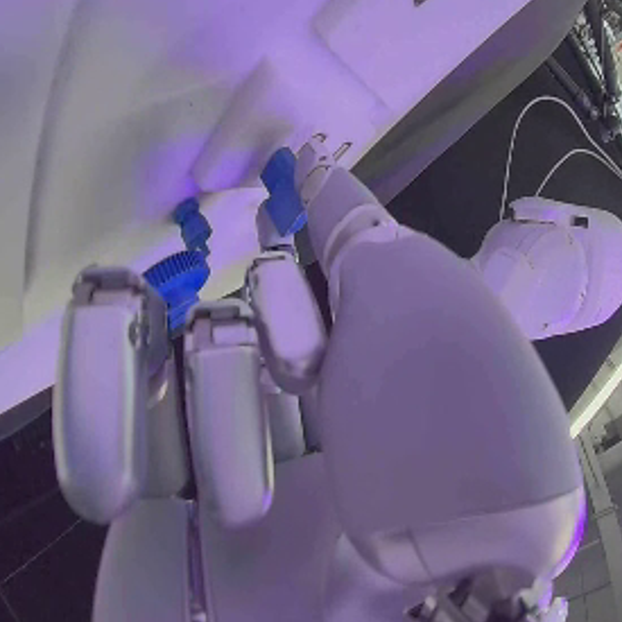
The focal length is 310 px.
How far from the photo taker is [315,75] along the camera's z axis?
108mm

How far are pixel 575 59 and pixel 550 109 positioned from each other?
0.13m

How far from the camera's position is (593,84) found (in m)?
0.39

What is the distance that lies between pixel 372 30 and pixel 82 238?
12.7 cm

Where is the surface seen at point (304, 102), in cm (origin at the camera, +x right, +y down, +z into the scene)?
(-0.4, -7.0, 11.7)

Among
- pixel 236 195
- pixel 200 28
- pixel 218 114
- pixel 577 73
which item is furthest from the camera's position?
pixel 577 73

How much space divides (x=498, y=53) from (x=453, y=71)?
0.08 m

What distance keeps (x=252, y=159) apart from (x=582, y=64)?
76.5cm

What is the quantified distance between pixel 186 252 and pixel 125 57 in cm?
12.2

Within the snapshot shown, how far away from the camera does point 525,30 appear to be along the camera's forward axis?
7.69 inches

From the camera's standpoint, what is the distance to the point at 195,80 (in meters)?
0.08

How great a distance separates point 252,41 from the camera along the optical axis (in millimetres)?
77

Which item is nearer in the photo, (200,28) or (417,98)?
(200,28)

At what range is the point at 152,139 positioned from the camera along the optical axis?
0.09m

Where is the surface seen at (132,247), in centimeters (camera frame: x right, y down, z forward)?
(-8.4, -2.1, 12.9)

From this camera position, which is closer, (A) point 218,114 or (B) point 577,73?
(A) point 218,114

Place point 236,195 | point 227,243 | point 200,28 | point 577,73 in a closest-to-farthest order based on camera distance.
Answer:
point 200,28 → point 236,195 → point 227,243 → point 577,73

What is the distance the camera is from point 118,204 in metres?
0.10

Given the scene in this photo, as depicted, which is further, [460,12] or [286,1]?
[460,12]

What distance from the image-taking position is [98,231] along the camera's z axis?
0.10m

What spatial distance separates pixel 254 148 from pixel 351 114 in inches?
2.47

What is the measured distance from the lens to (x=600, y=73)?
0.36m

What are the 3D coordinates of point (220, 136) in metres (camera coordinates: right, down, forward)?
(-0.035, -0.051, 0.105)
